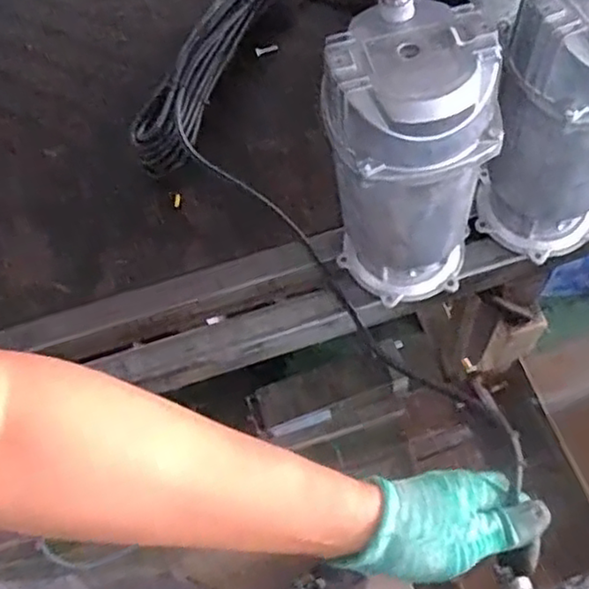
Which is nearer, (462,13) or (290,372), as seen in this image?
(462,13)

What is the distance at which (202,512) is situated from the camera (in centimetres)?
42.0

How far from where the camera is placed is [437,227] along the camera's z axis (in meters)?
0.564

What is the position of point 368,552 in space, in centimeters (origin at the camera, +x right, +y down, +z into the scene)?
(4.7, 16.1, 43.7)

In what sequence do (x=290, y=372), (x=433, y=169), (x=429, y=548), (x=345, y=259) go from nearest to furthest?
(x=429, y=548), (x=433, y=169), (x=345, y=259), (x=290, y=372)

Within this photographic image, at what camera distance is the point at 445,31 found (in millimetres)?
451

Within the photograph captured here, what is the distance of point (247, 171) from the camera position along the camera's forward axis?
79.1 cm

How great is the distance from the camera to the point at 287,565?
1.301m

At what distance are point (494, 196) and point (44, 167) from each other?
53.4cm

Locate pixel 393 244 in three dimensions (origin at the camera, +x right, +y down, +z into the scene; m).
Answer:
(0.090, -0.046, 0.600)

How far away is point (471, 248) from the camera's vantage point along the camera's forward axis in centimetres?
71.2

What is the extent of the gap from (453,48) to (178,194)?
0.422 meters

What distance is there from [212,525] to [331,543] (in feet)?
0.249

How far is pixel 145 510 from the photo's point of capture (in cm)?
41.0

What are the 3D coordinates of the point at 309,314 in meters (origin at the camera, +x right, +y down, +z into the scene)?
(0.016, 0.019, 0.700)

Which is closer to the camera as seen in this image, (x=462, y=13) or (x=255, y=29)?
(x=462, y=13)

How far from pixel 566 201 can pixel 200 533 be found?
1.405 feet

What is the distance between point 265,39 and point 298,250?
330 millimetres

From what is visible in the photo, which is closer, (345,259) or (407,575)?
(407,575)

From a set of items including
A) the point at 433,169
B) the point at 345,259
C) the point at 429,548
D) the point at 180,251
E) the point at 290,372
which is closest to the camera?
the point at 429,548

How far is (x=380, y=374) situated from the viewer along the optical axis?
4.521ft

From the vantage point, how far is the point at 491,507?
0.466 metres

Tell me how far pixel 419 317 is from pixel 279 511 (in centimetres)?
100.0
